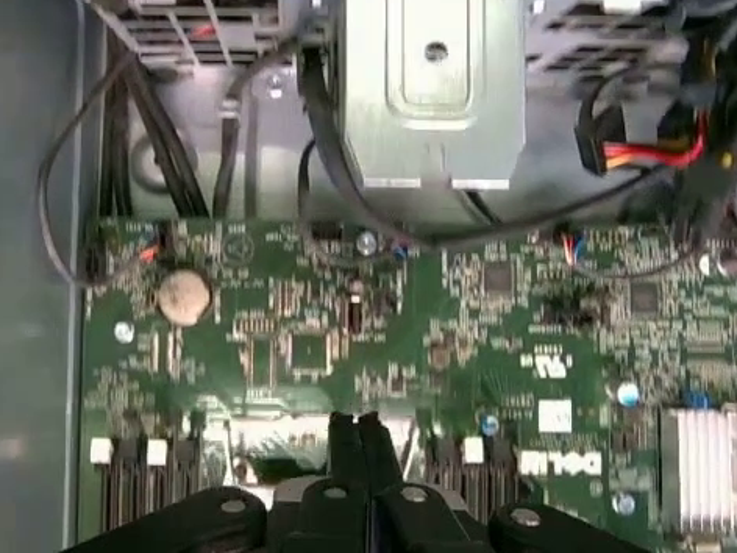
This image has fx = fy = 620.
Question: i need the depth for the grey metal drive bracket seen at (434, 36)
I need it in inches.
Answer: About 6.5 inches from the camera.

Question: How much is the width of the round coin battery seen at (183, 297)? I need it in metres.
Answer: Approximately 0.021 metres.

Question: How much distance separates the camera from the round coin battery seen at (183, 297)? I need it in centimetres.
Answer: Close to 23.9 centimetres.

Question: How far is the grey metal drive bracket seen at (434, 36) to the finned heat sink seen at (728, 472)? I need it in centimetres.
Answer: It comes to 21.0 centimetres.

